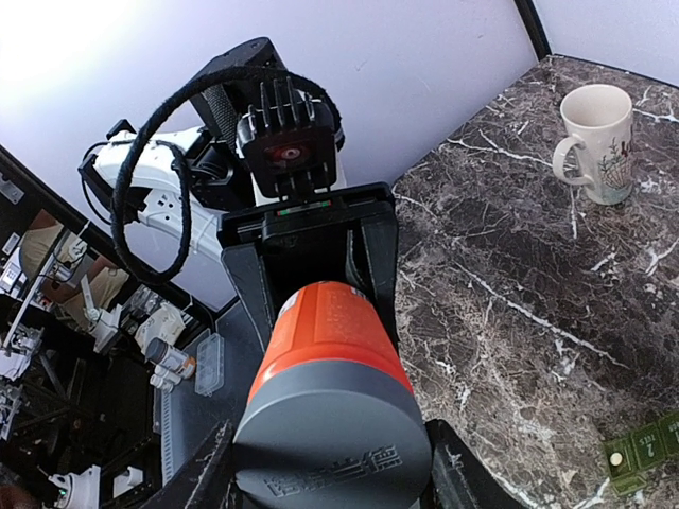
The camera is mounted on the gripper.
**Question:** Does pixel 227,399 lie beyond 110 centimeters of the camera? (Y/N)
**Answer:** N

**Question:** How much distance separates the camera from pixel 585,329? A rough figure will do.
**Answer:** about 33 centimeters

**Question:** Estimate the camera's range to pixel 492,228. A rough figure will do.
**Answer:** about 49 centimeters

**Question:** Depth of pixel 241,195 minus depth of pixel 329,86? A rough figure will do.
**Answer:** about -33 centimeters

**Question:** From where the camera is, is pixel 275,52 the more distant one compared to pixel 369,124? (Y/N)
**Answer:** N

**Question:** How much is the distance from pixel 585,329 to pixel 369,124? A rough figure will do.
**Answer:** about 53 centimeters

